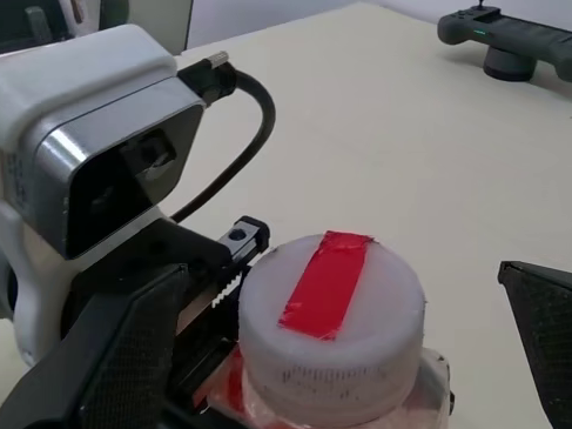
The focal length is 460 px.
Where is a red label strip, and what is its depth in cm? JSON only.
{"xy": [316, 310], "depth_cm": 9.4}
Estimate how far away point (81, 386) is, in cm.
6.0
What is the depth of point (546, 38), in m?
0.547
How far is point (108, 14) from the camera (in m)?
1.003
